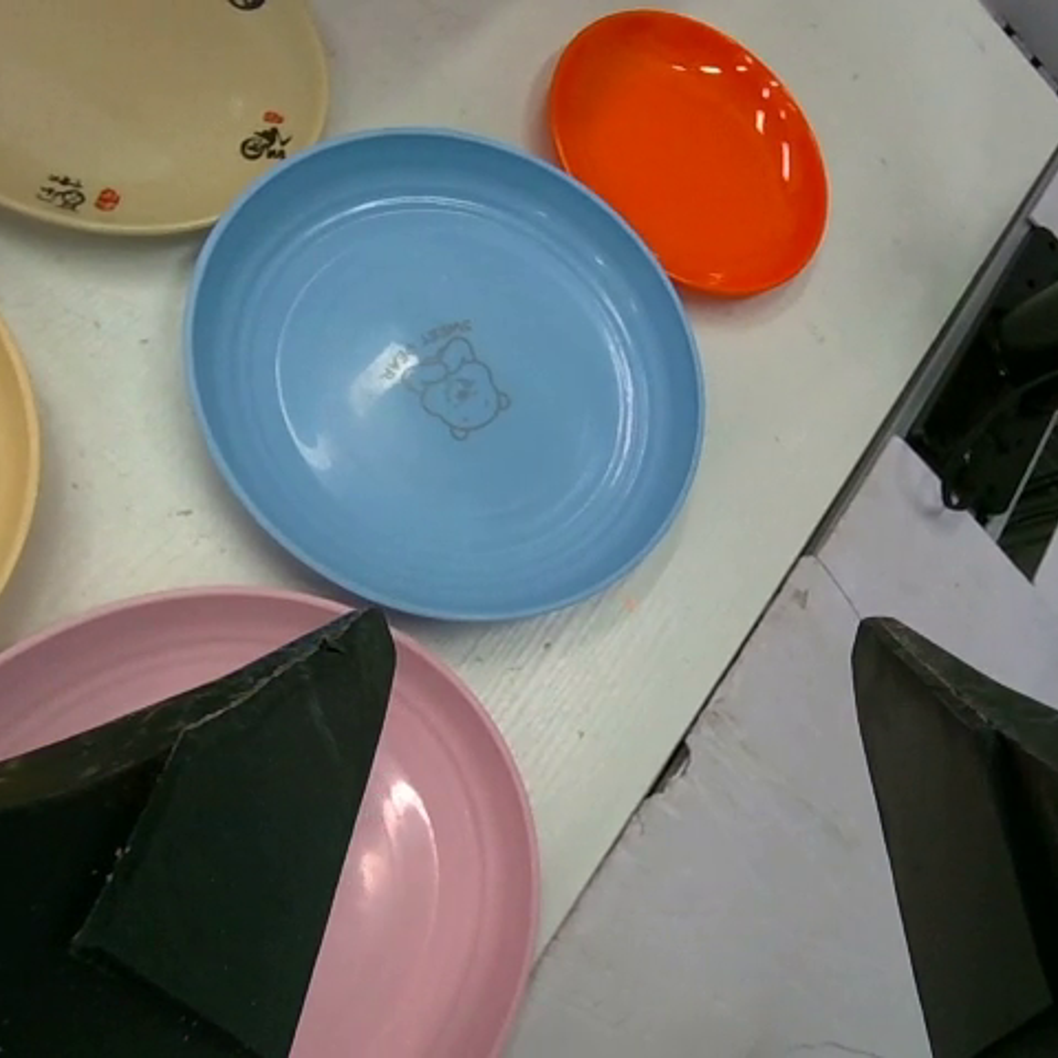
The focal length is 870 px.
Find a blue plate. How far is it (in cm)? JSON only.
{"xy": [441, 362], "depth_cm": 35.0}
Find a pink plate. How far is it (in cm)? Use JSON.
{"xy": [433, 926], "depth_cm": 30.1}
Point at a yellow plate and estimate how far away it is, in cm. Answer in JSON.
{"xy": [115, 115], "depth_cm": 31.4}
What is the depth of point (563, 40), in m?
0.416
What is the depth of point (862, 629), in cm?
14.3
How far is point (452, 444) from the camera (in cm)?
34.4
